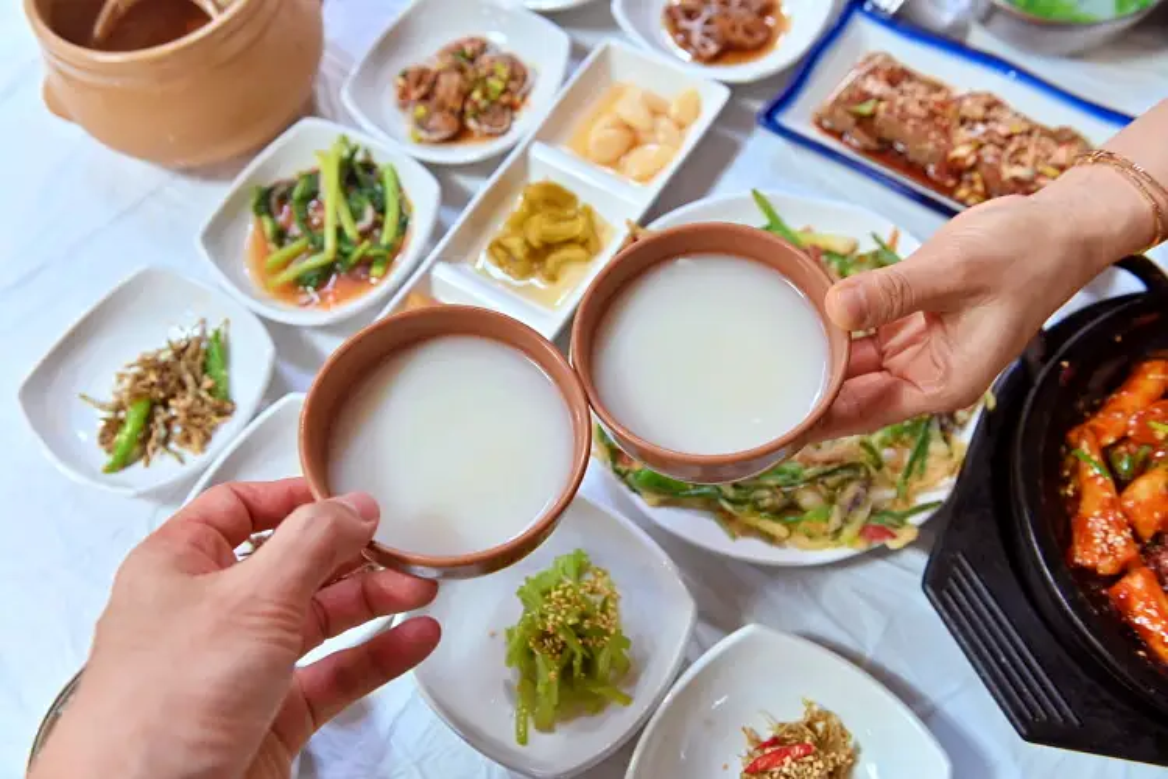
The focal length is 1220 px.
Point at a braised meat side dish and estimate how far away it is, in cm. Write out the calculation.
Location: (944, 134)
Edges: (829, 100), (1065, 169)
Size in pixels = √((1065 - 829)² + (169 - 100)²) = 246 px
Real size ≈ 15.7 cm
Depth = focal length · real size / size in pixels = 1220 · 15.7 / 246 = 77.9 cm
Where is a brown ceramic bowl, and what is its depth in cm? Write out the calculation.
Location: (394, 343)
Edges: (335, 352), (566, 505)
Size in pixels = √((566 - 335)² + (505 - 352)²) = 277 px
Real size ≈ 12.0 cm
Depth = focal length · real size / size in pixels = 1220 · 12.0 / 277 = 52.9 cm
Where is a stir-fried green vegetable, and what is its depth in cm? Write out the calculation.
Location: (821, 486)
Edges: (628, 486), (955, 474)
Size in pixels = √((955 - 628)² + (486 - 474)²) = 327 px
Real size ≈ 17.9 cm
Depth = focal length · real size / size in pixels = 1220 · 17.9 / 327 = 66.8 cm
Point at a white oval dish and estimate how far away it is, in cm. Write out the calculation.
Location: (795, 217)
Edges: (745, 560), (801, 198)
Size in pixels = √((801 - 745)² + (560 - 198)²) = 366 px
Real size ≈ 22.0 cm
Depth = focal length · real size / size in pixels = 1220 · 22.0 / 366 = 73.3 cm
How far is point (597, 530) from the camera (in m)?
0.660
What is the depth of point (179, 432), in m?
0.705
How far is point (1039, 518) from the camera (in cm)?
60.0
